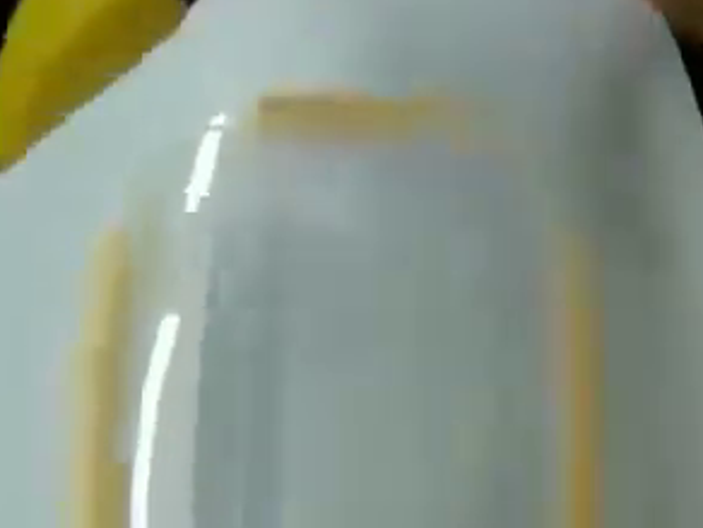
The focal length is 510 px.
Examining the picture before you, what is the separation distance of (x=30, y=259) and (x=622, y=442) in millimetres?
302

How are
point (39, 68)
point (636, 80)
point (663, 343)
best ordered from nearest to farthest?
point (39, 68), point (663, 343), point (636, 80)

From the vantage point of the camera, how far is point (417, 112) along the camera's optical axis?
9.82 inches

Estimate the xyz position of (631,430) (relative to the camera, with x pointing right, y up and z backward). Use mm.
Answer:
(130, -71, -198)

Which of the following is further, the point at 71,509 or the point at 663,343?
the point at 663,343

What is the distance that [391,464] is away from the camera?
0.20m

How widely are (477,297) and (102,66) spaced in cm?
18.1

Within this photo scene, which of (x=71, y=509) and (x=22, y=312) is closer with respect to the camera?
(x=71, y=509)

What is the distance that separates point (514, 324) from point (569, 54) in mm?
174

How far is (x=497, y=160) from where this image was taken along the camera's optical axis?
0.24 meters

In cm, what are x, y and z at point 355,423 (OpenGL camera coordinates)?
(0.2, -6.4, -20.0)

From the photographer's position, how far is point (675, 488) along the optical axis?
18.9 centimetres

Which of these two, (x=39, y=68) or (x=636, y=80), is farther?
(x=636, y=80)

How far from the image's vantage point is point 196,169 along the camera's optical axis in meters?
0.24

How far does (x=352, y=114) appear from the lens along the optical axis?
0.25 meters

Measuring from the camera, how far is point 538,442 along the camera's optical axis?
197 mm

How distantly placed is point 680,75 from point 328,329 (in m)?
0.28

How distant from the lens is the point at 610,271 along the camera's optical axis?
0.732ft

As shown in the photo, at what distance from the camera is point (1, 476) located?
18.9cm

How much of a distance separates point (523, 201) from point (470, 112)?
55 millimetres

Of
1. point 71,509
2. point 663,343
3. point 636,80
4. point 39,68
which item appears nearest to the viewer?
point 39,68

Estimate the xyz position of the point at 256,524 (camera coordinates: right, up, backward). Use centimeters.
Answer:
(-3.9, -10.5, -18.6)

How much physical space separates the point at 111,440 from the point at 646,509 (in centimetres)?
24.7
